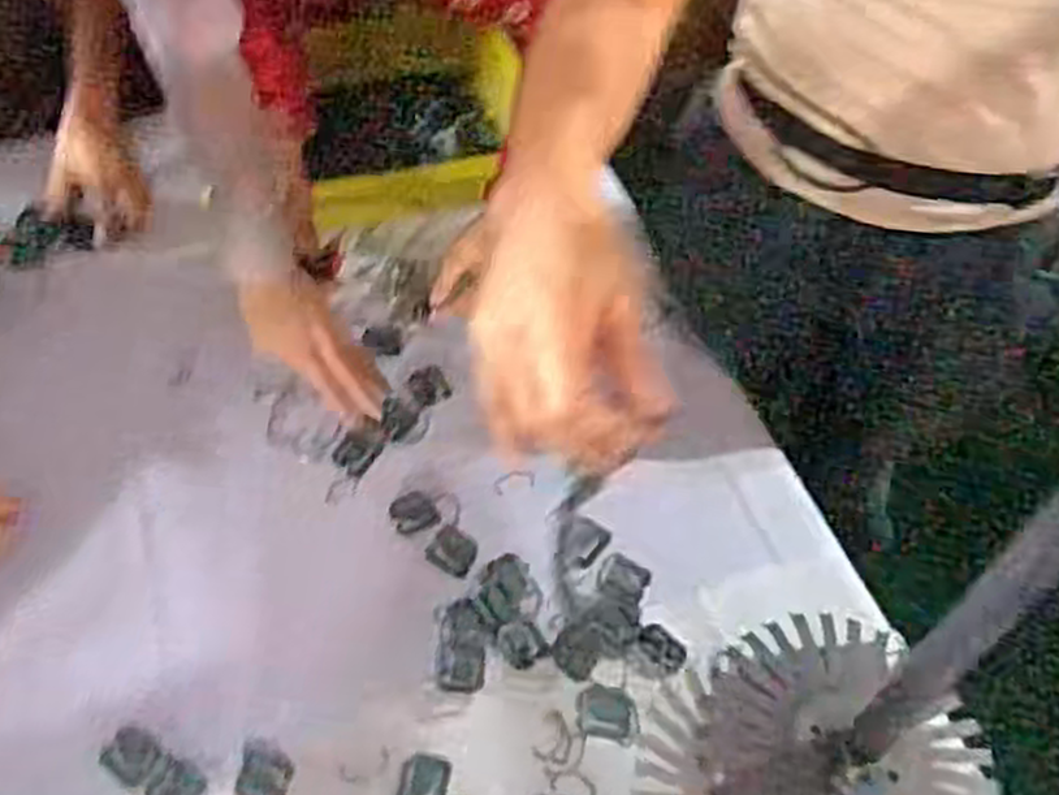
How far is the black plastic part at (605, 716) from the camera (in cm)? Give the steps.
Edge pixels: (575, 713), (636, 713)
Real span ≈ 4.7 cm
Span in pixels = 636 − 575 = 61 px
Focal length ≈ 1030 px
Depth = focal length × real span / span in pixels = 1030 × 4.7 / 61 = 79.4 cm
